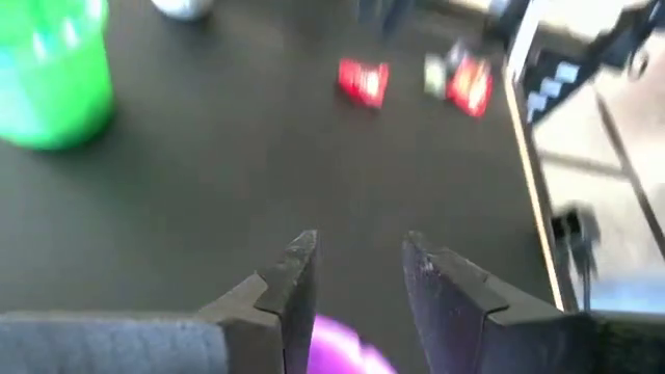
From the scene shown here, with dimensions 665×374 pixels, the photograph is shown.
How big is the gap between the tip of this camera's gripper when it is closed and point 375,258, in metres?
0.28

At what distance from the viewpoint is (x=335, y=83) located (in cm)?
50.3

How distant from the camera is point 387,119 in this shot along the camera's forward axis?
490 mm

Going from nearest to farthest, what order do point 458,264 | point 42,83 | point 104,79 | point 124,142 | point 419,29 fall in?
point 458,264, point 42,83, point 104,79, point 124,142, point 419,29

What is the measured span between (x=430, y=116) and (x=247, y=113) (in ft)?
0.89

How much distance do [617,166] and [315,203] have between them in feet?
7.43

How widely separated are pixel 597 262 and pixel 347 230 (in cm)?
31.5

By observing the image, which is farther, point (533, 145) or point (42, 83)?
point (533, 145)

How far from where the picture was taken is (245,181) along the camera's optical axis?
391 mm

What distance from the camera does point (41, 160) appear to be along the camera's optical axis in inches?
13.72

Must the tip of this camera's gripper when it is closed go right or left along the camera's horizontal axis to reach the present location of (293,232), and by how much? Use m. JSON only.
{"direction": "left", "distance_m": 0.056}

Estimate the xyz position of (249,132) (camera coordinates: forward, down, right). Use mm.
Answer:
(425, -73, -107)

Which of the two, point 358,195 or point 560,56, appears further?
point 560,56

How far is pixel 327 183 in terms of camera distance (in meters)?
0.42

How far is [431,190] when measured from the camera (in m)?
0.45

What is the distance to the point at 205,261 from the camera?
33.7 centimetres

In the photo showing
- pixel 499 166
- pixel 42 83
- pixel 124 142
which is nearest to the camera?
pixel 42 83

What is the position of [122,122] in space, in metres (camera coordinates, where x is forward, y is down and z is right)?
(0.391, -0.080, -0.249)

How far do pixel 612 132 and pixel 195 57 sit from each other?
2.52m

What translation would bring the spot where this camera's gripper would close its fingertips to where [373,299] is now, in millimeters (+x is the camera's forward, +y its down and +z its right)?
(249, 98, 31)

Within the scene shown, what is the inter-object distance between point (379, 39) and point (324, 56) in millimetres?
118

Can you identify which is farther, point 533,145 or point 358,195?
point 533,145

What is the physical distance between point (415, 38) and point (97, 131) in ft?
1.68

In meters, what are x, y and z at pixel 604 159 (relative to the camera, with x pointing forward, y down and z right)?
(1.923, -0.176, 1.558)

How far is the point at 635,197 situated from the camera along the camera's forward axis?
71.86 inches

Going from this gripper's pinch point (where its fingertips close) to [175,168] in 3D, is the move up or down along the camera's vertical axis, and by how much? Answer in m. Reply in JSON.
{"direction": "up", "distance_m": 0.043}

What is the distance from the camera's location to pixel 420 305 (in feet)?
0.30
